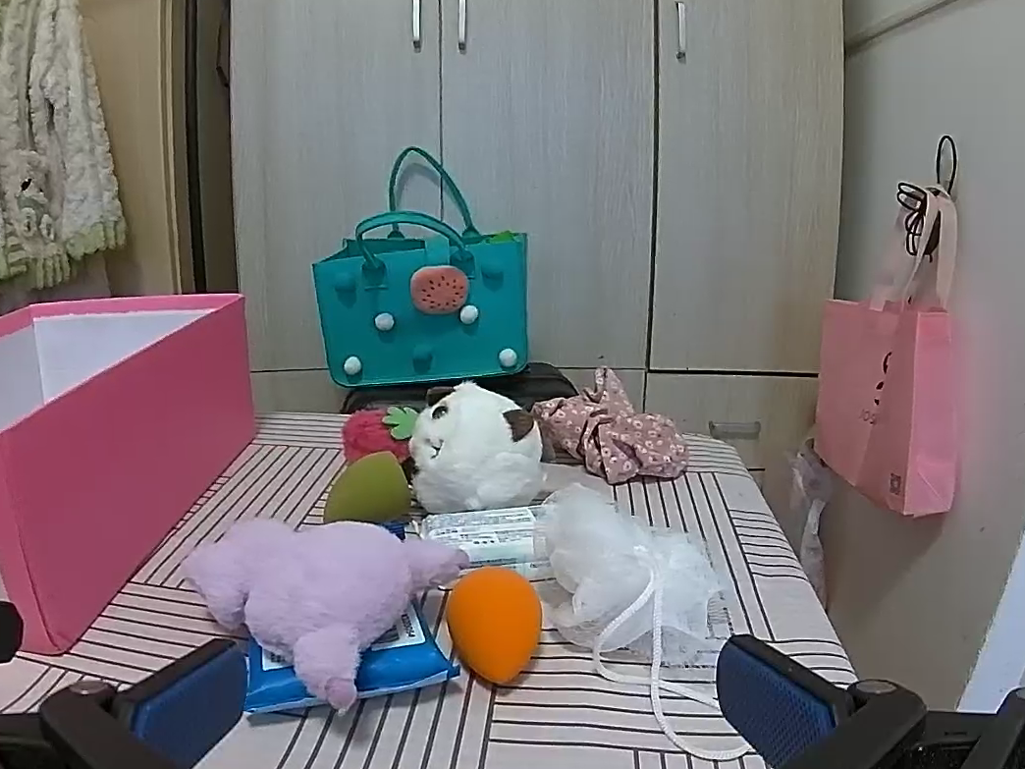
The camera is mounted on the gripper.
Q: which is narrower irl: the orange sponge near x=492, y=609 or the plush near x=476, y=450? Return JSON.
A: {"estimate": "orange sponge"}
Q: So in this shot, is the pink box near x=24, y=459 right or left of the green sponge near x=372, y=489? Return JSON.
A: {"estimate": "left"}
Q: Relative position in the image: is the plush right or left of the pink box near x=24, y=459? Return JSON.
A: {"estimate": "right"}
